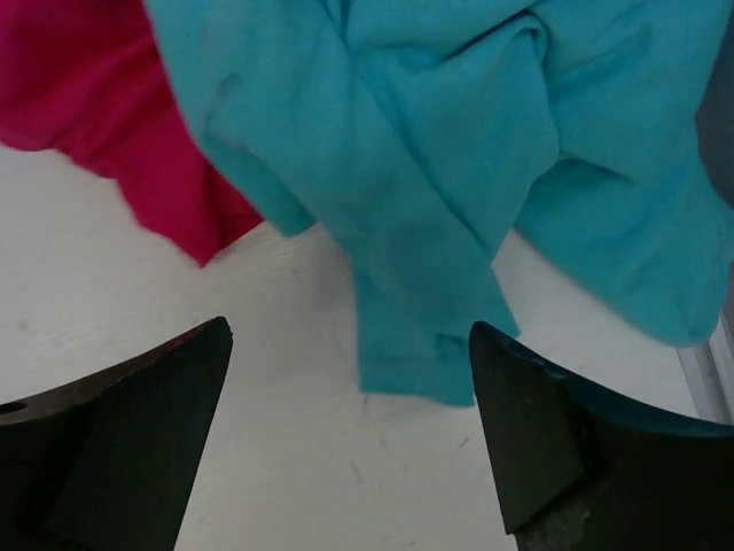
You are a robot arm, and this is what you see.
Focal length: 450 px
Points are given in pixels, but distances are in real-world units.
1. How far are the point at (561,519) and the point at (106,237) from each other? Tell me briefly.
Around 0.254 meters.
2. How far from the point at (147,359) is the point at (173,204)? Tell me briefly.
Just about 0.128 meters.
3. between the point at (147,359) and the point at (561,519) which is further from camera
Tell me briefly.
Farther: the point at (147,359)
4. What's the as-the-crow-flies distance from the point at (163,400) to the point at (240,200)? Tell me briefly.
About 0.136 meters, straight-line.
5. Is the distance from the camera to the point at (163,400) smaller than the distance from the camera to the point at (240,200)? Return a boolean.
true
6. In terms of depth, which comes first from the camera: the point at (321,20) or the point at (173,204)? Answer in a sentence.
That's the point at (321,20).
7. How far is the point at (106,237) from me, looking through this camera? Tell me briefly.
Around 0.247 meters.
